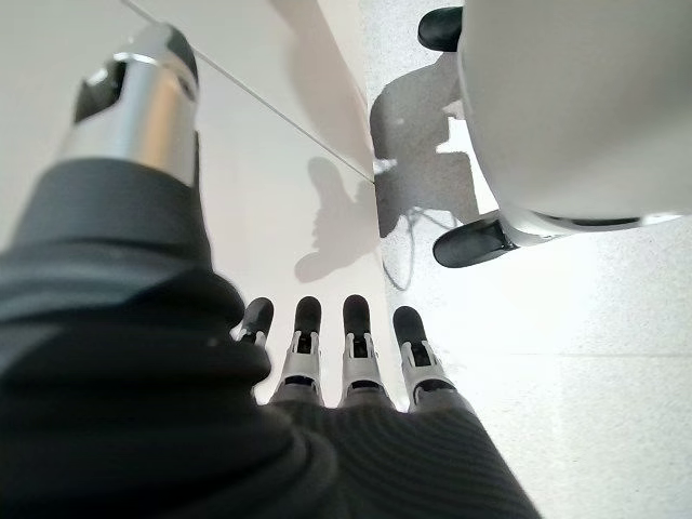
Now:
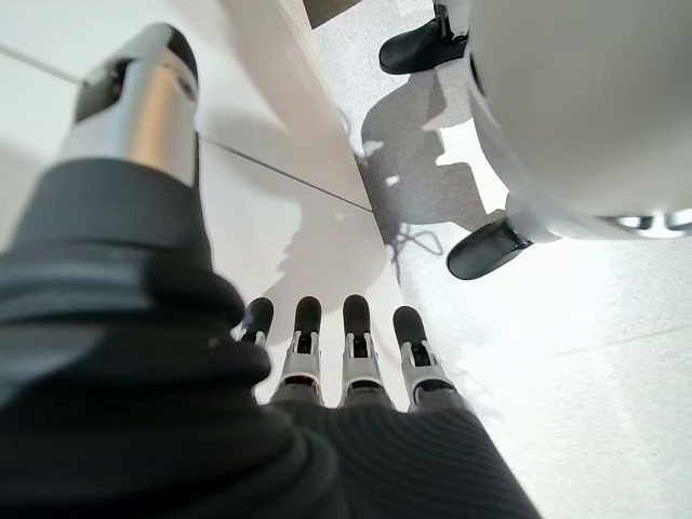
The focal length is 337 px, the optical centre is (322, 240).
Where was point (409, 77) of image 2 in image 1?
[441, 55]
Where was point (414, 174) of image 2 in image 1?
[424, 156]
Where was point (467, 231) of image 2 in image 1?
[460, 223]
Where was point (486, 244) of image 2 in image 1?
[474, 239]
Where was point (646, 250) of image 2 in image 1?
[622, 276]
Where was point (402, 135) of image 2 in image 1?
[423, 114]
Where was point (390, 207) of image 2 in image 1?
[396, 186]
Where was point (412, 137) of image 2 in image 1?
[431, 117]
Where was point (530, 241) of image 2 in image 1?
[515, 245]
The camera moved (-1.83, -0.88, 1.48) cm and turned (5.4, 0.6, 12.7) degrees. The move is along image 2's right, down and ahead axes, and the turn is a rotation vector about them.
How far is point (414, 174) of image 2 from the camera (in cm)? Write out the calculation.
Match in image 1: (424, 156)
Lens distortion: small
Without the rotation = (424, 156) rotated by (-5.4, -0.6, -12.7) degrees = (401, 170)
Disparity in x = 401 - 414 = -13 px
Pixels from centre = 401 - 322 = 79 px
Depth = (focal length * move right - pixels from centre * move ahead) / disparity = (337 * (-1.83) - 79 * 1.48) / (-13) = (-616.71 - 116.92) / (-13) = -733.63 / (-13) = 56.4 cm
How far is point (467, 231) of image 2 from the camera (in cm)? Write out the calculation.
Match in image 1: (460, 223)
Lens distortion: small
Without the rotation = (460, 223) rotated by (-5.4, -0.6, -12.7) degrees = (452, 225)
Disparity in x = 452 - 467 = -15 px
Pixels from centre = 452 - 322 = 130 px
Depth = (focal length * move right - pixels from centre * move ahead) / disparity = (337 * (-1.83) - 130 * 1.48) / (-15) = (-616.71 - 192.4) / (-15) = -809.11 / (-15) = 53.9 cm
